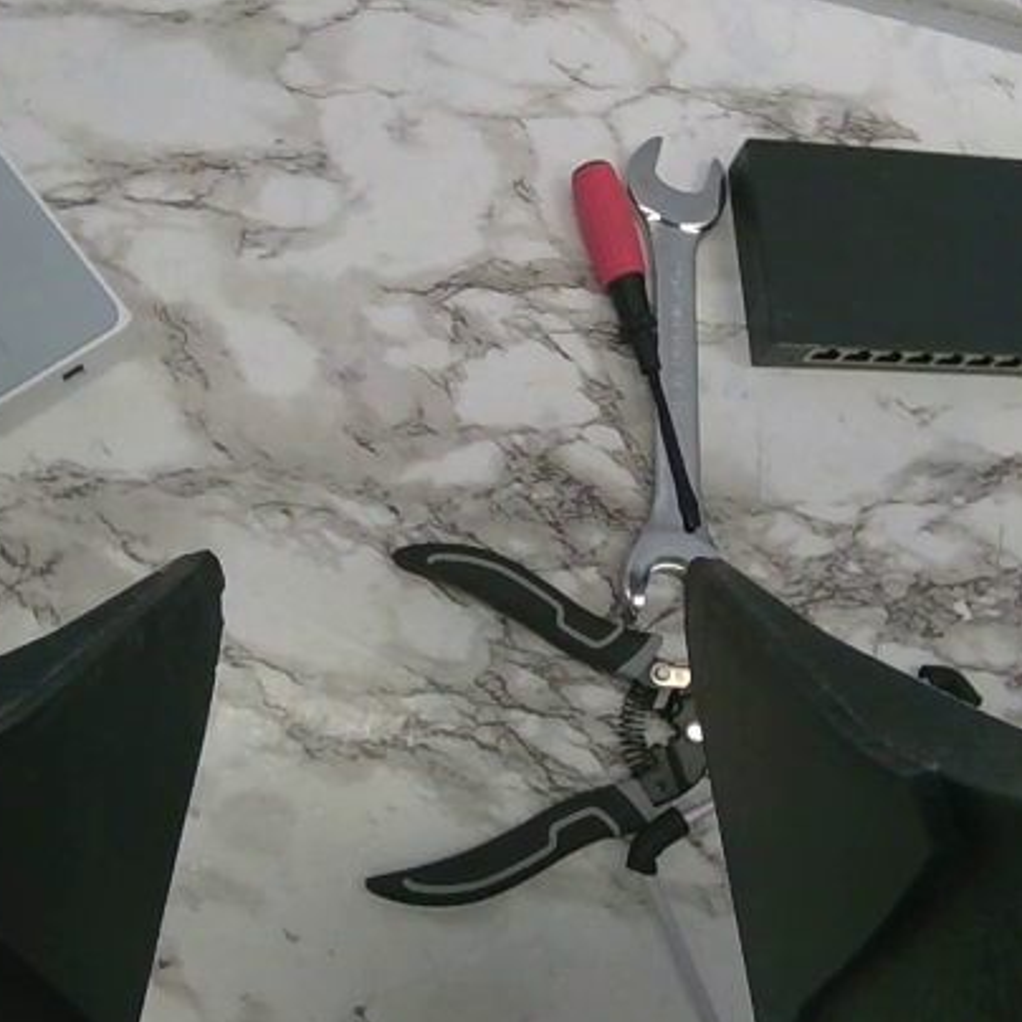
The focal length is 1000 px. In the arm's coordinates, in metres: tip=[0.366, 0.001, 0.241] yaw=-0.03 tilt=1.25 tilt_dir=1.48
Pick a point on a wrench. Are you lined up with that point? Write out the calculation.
Wrench: pixel (676, 213)
Spot straight below the gripper: (376, 732)
Offset right in the picture ≈ 0.121 m
Offset up in the picture ≈ 0.222 m
Picture right, in the arm's axes = (cos(yaw), sin(yaw)) = (cos(-0.03), sin(-0.03)) = (1.000, -0.030)
Picture up, in the arm's axes = (-sin(yaw), cos(yaw)) = (0.030, 1.000)
Move = offset right · picture right + offset up · picture up = 0.121 · (1.000, -0.030) + 0.222 · (0.030, 1.000) = (0.128, 0.218) m
New position = tip + move = (0.366, 0.001) + (0.128, 0.218) = (0.494, 0.219) m
Length of the move = √(0.128² + 0.218²) = 0.253 m
Lined up (within 0.02 m)? 0.253 ≥ 0.02, so no
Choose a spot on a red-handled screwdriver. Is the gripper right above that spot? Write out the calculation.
Red-handled screwdriver: pixel (608, 226)
Spot straight below the gripper: (376, 732)
Offset right in the picture ≈ 0.088 m
Offset up in the picture ≈ 0.207 m
Picture right, in the arm's axes = (cos(yaw), sin(yaw)) = (cos(-0.03), sin(-0.03)) = (1.000, -0.030)
Picture up, in the arm's axes = (-sin(yaw), cos(yaw)) = (0.030, 1.000)
Move = offset right · picture right + offset up · picture up = 0.088 · (1.000, -0.030) + 0.207 · (0.030, 1.000) = (0.094, 0.204) m
New position = tip + move = (0.366, 0.001) + (0.094, 0.204) = (0.460, 0.205) m
Length of the move = √(0.094² + 0.204²) = 0.225 m
Lined up (within 0.02 m)? 0.225 ≥ 0.02, so no
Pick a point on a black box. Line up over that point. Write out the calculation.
Black box: pixel (884, 259)
Spot straight below the gripper: (376, 732)
Offset right in the picture ≈ 0.207 m
Offset up in the picture ≈ 0.195 m
Picture right, in the arm's axes = (cos(yaw), sin(yaw)) = (cos(-0.03), sin(-0.03)) = (1.000, -0.030)
Picture up, in the arm's axes = (-sin(yaw), cos(yaw)) = (0.030, 1.000)
Move = offset right · picture right + offset up · picture up = 0.207 · (1.000, -0.030) + 0.195 · (0.030, 1.000) = (0.213, 0.189) m
New position = tip + move = (0.366, 0.001) + (0.213, 0.189) = (0.579, 0.190) m
Length of the move = √(0.213² + 0.189²) = 0.285 m
Already lined up (within 0.02 m)? 0.285 ≥ 0.02, so no
